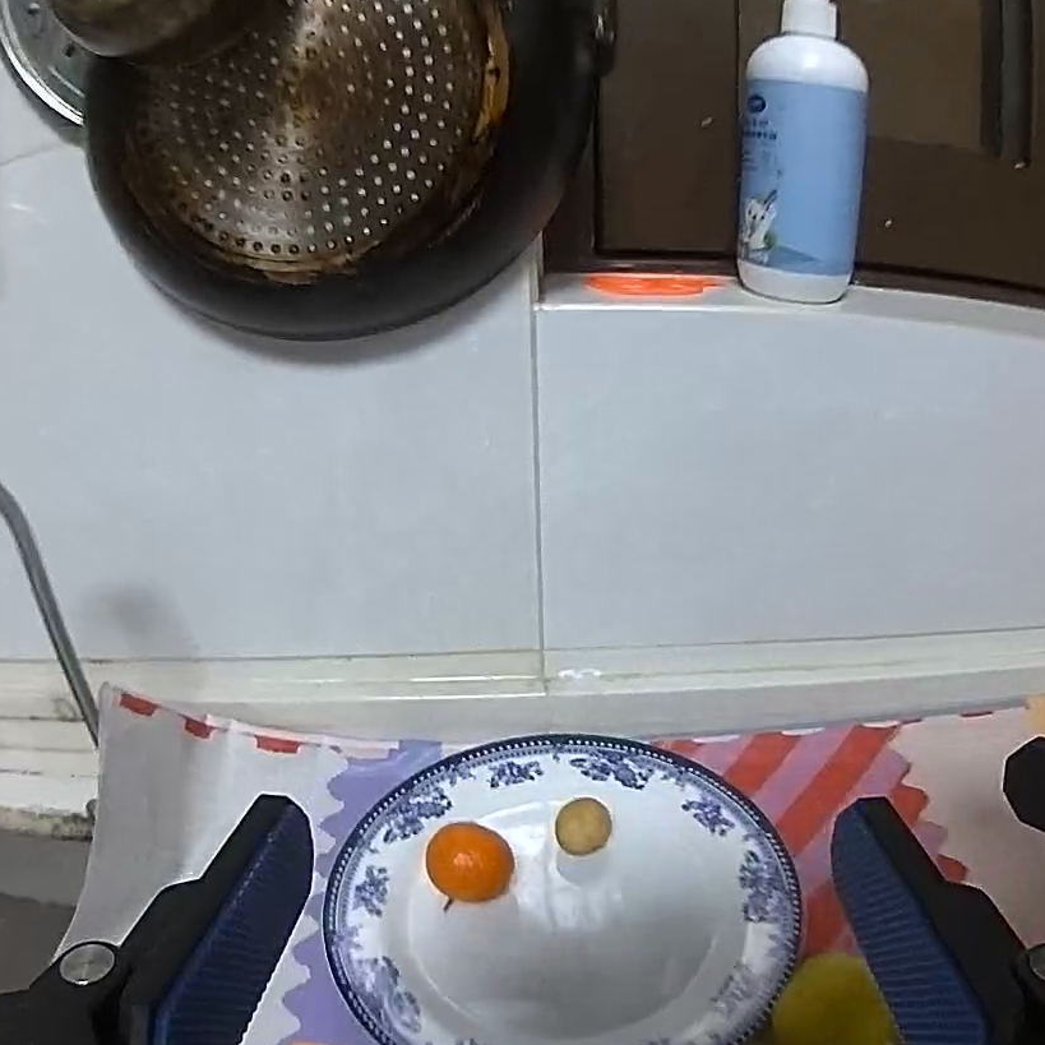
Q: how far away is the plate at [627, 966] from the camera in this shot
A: 31.5 cm.
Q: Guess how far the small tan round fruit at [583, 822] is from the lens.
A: 36.7 cm.
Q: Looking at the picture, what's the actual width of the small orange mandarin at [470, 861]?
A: 4.0 cm.
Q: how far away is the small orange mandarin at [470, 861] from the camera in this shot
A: 33.2 cm.
